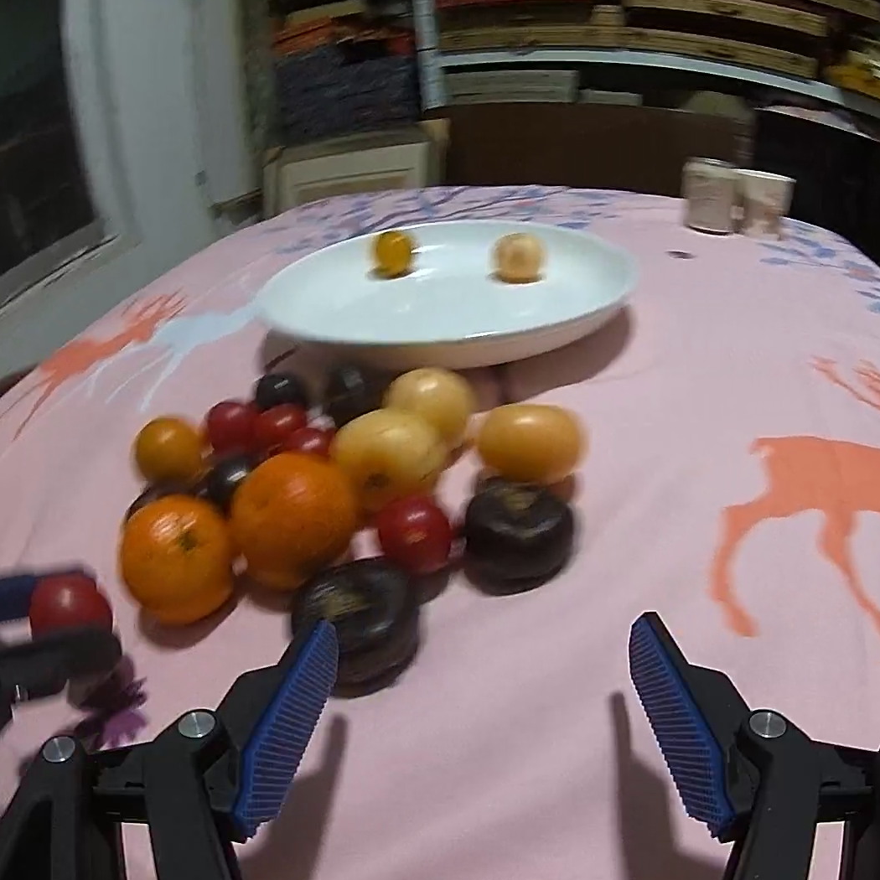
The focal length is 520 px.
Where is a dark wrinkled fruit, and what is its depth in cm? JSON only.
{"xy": [349, 396], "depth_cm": 20.6}
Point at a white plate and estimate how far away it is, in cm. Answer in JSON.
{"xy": [451, 317], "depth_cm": 32.2}
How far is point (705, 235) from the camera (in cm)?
51.1
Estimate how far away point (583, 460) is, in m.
0.222
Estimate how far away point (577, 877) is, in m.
0.100
